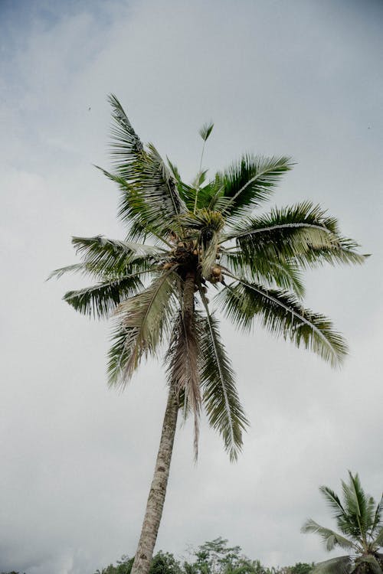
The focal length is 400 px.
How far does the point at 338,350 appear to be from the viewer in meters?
7.36

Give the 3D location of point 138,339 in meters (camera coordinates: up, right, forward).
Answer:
(-0.79, -0.80, 6.04)

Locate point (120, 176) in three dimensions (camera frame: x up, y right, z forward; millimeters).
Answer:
(2127, -1361, 7746)

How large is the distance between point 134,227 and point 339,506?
1803 centimetres

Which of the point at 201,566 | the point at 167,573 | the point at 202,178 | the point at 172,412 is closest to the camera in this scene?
the point at 172,412

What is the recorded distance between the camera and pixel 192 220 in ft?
22.1

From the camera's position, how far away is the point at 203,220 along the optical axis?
6.62m

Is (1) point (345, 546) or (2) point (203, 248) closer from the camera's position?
(2) point (203, 248)

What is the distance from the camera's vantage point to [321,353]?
754cm

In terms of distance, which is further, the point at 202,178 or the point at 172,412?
the point at 202,178

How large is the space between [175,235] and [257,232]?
172 centimetres

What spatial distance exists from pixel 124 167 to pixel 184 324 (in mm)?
3155

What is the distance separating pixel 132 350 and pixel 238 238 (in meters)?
3.12

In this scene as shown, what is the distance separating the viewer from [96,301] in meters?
8.78

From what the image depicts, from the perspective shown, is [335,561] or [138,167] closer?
[138,167]

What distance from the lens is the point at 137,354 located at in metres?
5.97

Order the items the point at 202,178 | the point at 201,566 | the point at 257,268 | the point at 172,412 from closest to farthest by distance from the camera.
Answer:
the point at 172,412
the point at 257,268
the point at 202,178
the point at 201,566

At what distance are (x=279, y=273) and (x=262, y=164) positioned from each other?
2.19 meters

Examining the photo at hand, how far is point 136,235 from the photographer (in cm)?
897

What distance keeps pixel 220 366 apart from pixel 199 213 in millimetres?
3219

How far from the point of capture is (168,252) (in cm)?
789

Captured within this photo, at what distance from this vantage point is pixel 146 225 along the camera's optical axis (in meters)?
7.90

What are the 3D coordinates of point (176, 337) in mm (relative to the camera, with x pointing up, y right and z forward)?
(-913, -268, 7227)
